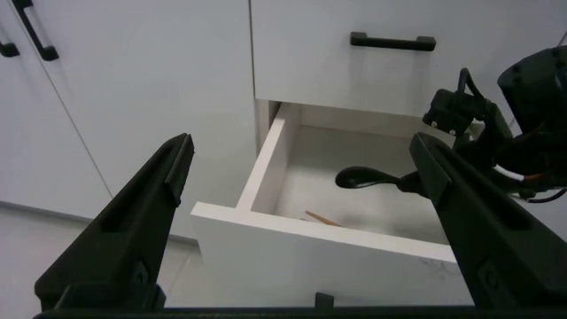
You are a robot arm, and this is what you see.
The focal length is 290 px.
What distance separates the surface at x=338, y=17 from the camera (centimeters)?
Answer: 37.0 cm.
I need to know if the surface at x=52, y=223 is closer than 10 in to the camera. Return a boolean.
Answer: False
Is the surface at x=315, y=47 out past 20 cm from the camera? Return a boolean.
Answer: True
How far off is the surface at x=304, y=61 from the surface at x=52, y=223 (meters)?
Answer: 0.911 m.
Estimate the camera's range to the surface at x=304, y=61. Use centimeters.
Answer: 41.3 cm.
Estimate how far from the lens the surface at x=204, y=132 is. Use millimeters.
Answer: 523 mm.
